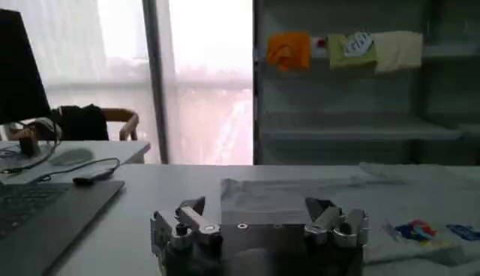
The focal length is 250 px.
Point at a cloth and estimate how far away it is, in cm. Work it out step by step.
Pixel: (289, 44)
Opposite edges: (267, 51), (310, 51)
Span in pixels = 310 - 267 = 43 px
Real span ≈ 17.8 cm
Distance = focal length × real span / span in pixels = 250 × 17.8 / 43 = 103.5 cm
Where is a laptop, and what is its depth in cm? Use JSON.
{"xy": [49, 211], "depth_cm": 42.3}
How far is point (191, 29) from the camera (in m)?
1.600
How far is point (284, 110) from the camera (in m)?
1.477
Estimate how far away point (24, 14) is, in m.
1.671
